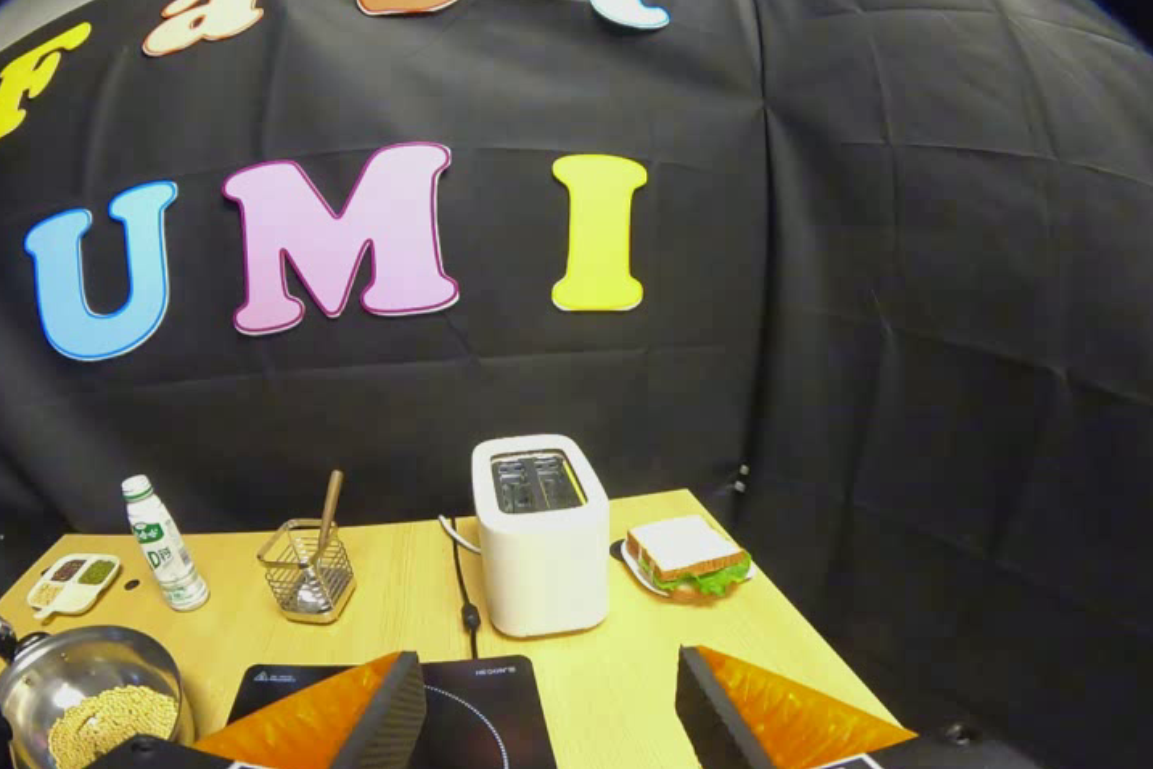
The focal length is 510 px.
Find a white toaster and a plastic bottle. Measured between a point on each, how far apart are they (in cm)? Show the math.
White toaster: at (541, 504), depth ≈ 49.6 cm
Plastic bottle: at (184, 589), depth ≈ 51.8 cm
Gap across the image ≈ 49.2 cm
Depth gap = 51.8 − 49.6 = 2.2 cm
Total distance = √(gap across the image² + depth gap²) = √(49.2² + 2.2²) = 49.2 cm
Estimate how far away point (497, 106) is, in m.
0.70
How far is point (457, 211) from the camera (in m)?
0.76
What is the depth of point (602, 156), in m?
0.78
